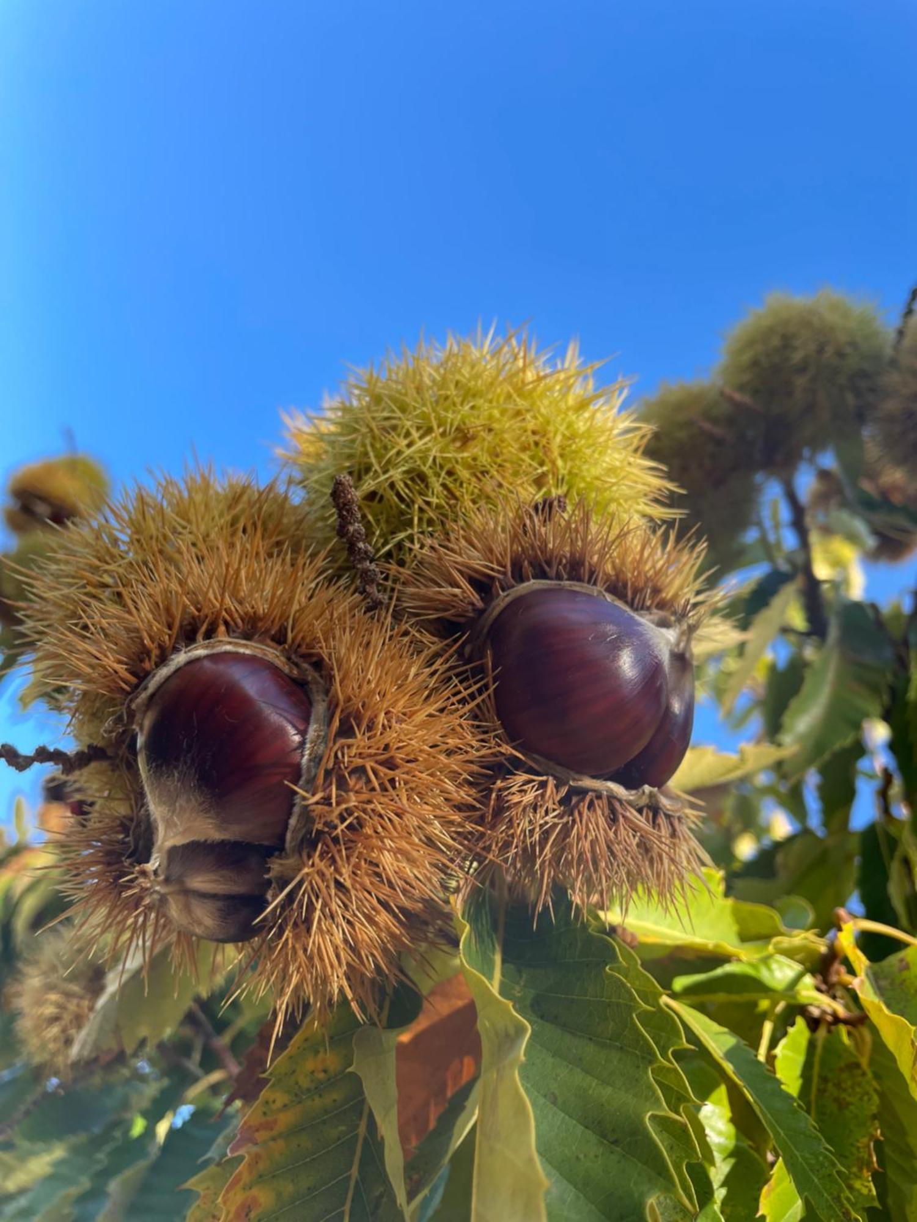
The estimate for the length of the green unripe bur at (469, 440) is 2.5 inches.
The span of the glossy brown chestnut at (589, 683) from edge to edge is 1.3 inches.
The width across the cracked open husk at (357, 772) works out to 2.9 inches.
